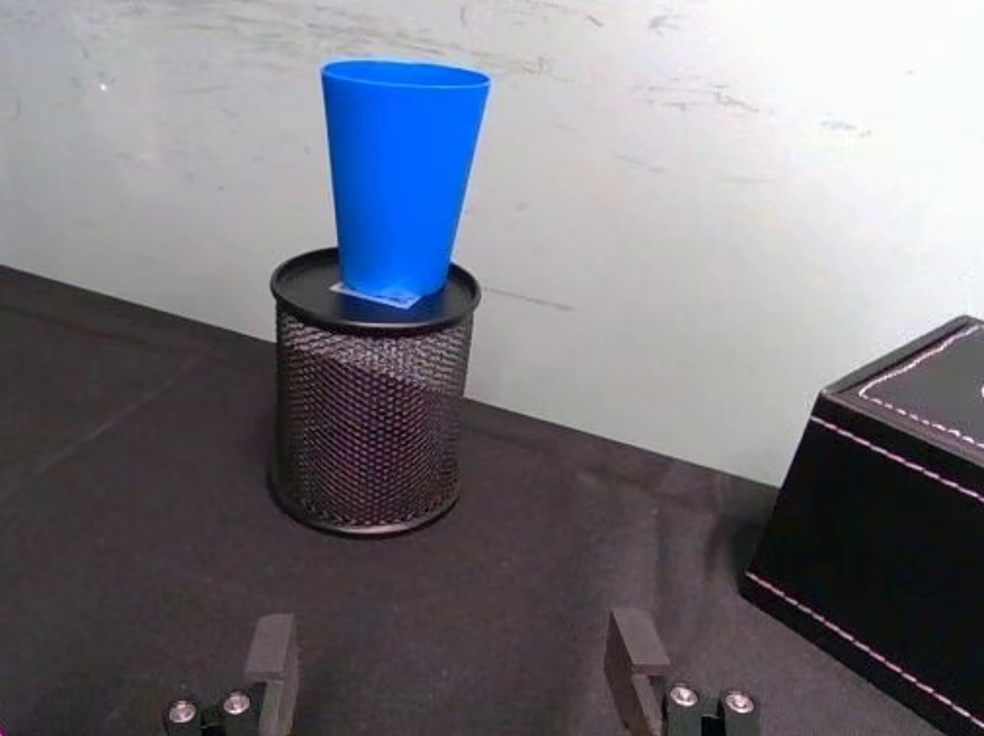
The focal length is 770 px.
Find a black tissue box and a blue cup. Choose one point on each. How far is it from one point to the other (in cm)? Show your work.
Black tissue box: pixel (889, 553), depth ≈ 25.2 cm
Blue cup: pixel (404, 117), depth ≈ 25.4 cm
Difference in the image plane ≈ 21.7 cm
Depth difference = 25.4 - 25.2 = 0.2 cm
Total distance = √(difference in the image plane² + depth difference²) = √(21.7² + 0.2²) = 21.7 cm
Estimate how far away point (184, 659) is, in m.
0.261
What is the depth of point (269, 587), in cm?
29.2
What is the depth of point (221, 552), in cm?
30.8
